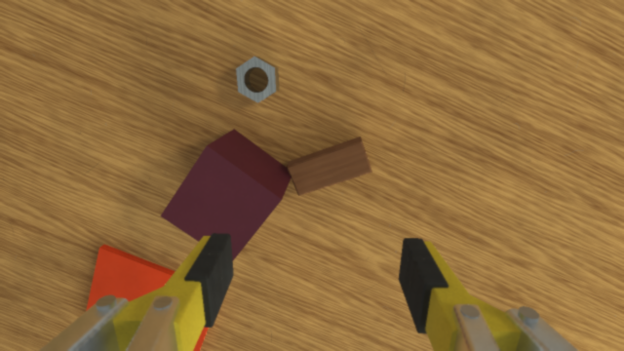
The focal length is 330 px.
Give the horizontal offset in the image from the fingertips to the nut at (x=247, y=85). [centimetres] Just about 4.8 cm left.
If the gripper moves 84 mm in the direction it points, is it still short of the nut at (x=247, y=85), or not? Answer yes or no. Yes.
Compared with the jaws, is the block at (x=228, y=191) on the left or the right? Left!
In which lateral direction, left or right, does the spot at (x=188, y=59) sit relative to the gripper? The spot at (x=188, y=59)? left.
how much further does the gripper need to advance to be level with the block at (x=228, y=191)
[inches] The block at (x=228, y=191) is 2.9 in ahead.
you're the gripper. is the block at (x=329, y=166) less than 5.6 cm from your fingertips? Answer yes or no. No.
